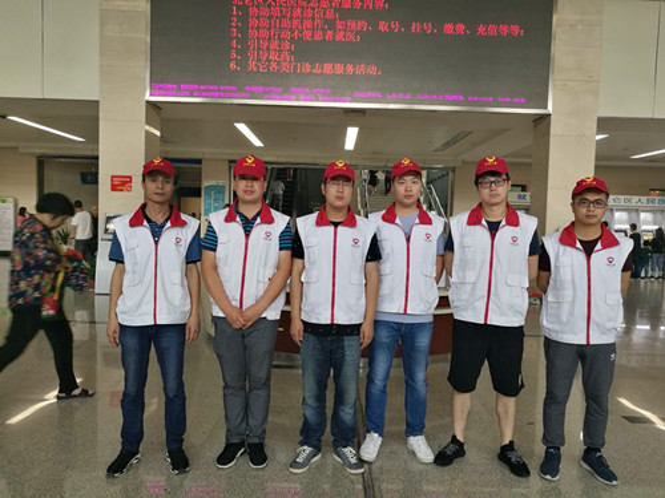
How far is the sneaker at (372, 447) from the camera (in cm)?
319.2
